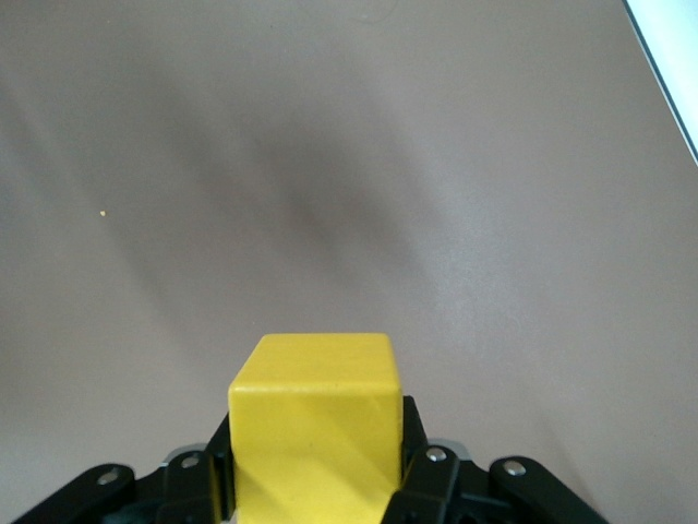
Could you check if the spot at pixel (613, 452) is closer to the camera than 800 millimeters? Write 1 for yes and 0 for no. 1
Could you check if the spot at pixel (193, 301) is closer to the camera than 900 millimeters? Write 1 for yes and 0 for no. 1
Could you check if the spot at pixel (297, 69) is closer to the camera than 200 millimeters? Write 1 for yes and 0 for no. 0
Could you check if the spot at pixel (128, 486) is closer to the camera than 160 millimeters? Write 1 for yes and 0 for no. 1
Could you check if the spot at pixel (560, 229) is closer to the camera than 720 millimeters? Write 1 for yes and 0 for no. 1
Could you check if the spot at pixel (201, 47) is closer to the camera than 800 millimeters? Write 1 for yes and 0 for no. 1
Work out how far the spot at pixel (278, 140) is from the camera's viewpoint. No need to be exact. 374 millimeters.
